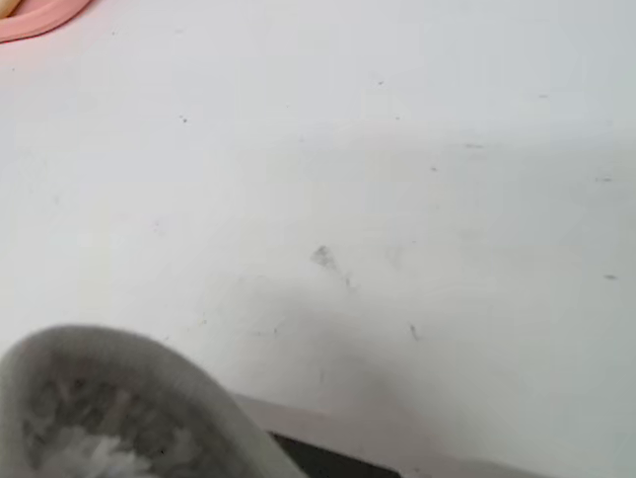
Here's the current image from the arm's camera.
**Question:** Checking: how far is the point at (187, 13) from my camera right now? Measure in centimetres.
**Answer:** ~25.9 centimetres.

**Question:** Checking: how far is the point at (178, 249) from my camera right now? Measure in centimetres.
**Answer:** ~18.8 centimetres.

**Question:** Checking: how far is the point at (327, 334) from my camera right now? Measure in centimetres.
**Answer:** ~16.4 centimetres.

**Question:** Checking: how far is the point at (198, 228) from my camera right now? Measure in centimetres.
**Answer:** ~19.1 centimetres.

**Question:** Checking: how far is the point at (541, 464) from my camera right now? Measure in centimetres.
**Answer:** ~14.1 centimetres.

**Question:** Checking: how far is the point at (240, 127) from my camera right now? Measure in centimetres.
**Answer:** ~21.2 centimetres.

